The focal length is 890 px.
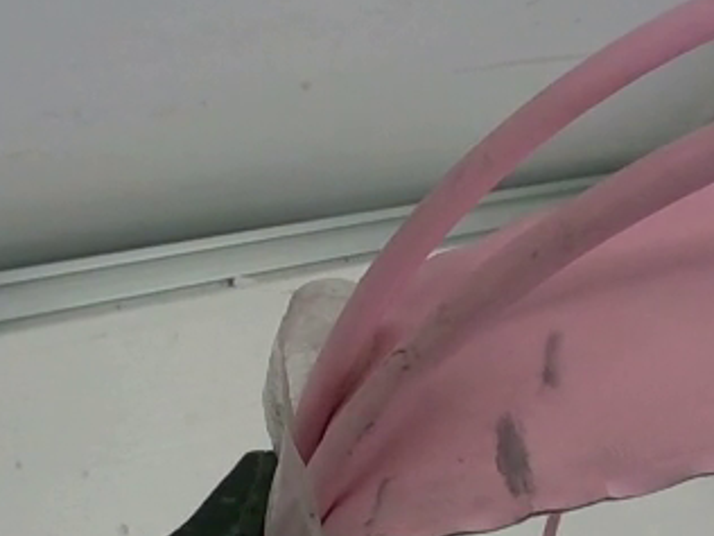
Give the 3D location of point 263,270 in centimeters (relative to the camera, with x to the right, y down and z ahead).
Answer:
(-7.9, 0.3, 74.6)

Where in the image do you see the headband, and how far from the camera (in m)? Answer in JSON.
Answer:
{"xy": [676, 292], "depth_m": 0.097}

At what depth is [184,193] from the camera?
0.71 m

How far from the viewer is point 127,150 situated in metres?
0.64

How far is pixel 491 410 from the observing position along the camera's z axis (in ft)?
0.31

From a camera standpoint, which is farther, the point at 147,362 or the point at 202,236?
the point at 202,236

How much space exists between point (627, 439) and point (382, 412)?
2.7cm

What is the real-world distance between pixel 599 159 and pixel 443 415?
0.91 m

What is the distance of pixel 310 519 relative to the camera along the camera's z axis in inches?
3.90

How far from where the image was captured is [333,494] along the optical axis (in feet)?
0.33

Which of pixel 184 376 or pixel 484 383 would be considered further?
pixel 184 376

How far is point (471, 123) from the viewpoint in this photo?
0.80 meters

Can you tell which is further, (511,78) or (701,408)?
(511,78)

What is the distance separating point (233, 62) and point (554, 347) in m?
0.54

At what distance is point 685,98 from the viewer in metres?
0.91

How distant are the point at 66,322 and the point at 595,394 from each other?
60.0 cm

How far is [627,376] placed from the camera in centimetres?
9.4

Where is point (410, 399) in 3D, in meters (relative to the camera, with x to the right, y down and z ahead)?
(0.006, 0.015, 0.100)
